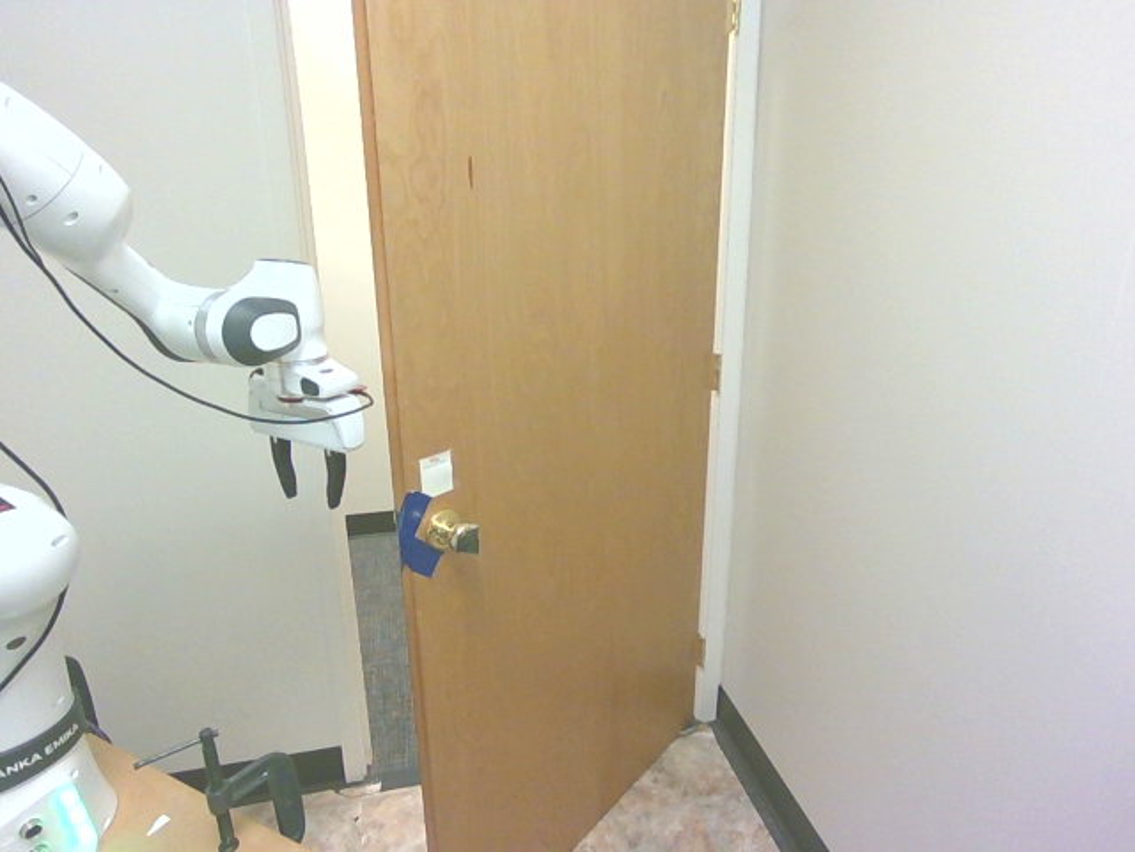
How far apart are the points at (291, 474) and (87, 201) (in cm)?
49.2
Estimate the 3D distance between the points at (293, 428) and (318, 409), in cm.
6.2
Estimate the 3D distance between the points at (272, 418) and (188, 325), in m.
0.20
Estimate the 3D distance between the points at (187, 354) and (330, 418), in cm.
18.6
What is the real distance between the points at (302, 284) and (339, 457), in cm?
24.0
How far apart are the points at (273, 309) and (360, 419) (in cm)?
18.6
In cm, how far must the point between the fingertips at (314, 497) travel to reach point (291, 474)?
5.0
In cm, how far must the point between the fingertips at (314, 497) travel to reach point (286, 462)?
6.6
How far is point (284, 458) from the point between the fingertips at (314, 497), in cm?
7.2
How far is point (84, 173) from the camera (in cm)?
62.3
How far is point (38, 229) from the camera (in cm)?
62.4
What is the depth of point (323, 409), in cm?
93.5
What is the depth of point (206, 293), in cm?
84.1
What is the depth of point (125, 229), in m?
0.67
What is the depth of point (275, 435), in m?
1.01
